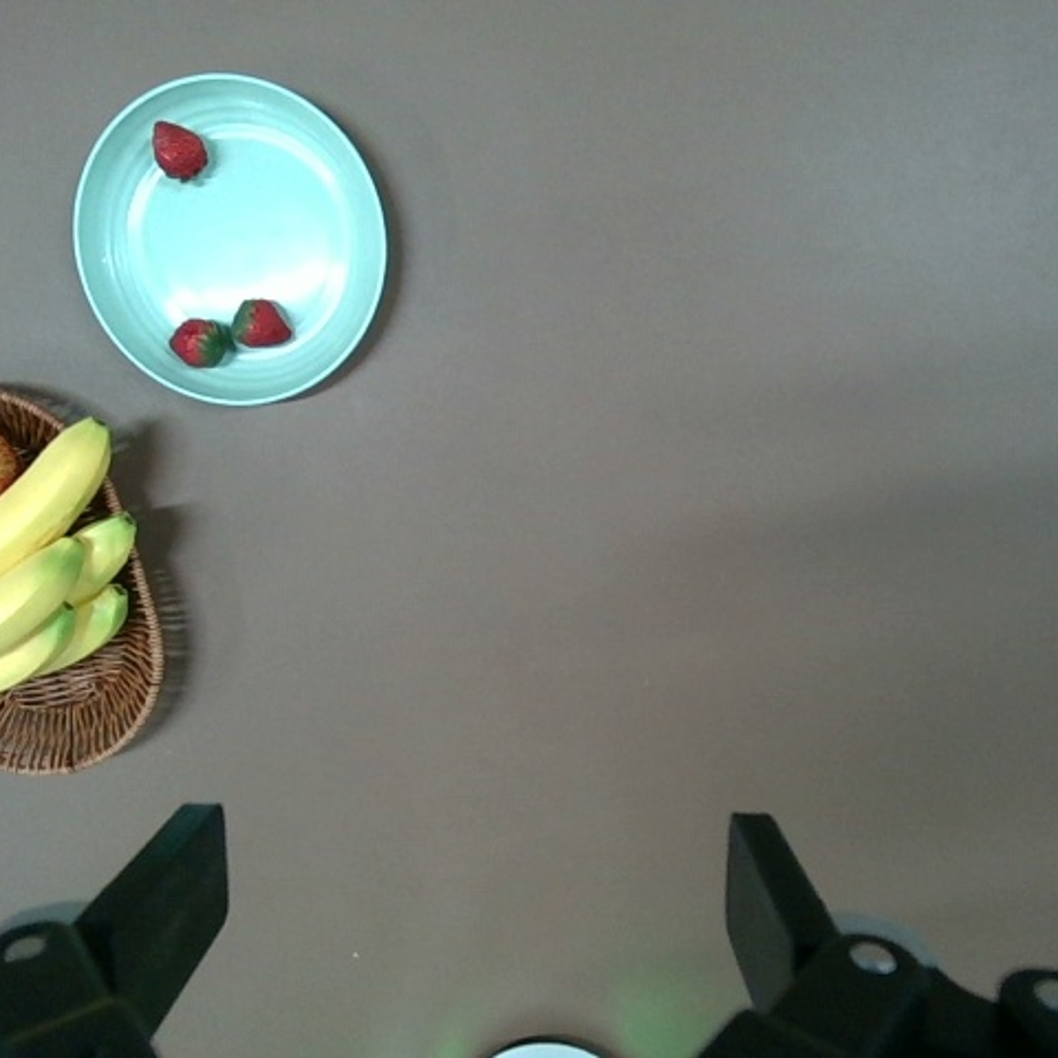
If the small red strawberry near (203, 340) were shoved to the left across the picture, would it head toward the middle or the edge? The edge
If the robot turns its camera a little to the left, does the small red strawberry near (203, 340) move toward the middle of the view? Yes
